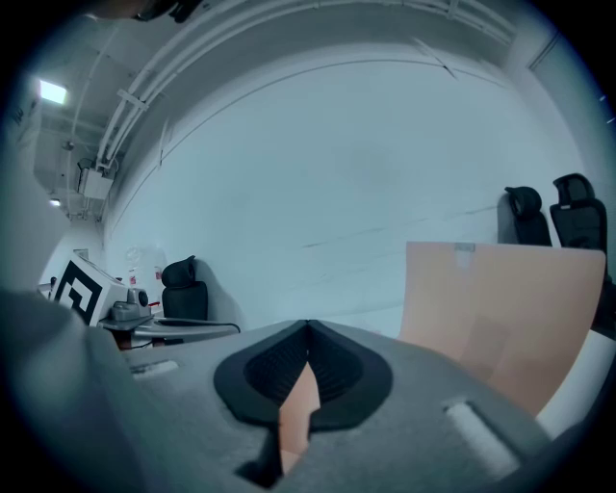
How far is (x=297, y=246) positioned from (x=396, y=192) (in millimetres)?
472

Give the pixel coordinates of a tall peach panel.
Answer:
[500, 308]

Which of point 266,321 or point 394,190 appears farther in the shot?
point 266,321

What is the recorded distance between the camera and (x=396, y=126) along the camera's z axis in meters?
0.525

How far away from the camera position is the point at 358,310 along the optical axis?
0.547 metres

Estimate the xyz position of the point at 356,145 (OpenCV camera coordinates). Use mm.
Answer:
(216, -450, 567)

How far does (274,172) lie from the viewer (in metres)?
0.649

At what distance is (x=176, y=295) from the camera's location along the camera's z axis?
67.9 centimetres

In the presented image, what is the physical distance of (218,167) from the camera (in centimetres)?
73.9

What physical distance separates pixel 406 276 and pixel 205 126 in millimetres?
1626

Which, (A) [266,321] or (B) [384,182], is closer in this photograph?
(B) [384,182]

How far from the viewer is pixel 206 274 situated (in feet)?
2.402

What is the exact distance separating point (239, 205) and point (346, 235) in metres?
0.543

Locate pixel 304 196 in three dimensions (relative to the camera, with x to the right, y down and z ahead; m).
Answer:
(-0.019, -0.209, 0.613)

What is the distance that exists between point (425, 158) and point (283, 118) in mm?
756

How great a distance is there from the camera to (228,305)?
69.1 centimetres

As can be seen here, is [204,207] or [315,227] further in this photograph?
[204,207]

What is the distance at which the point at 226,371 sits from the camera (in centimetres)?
3.9
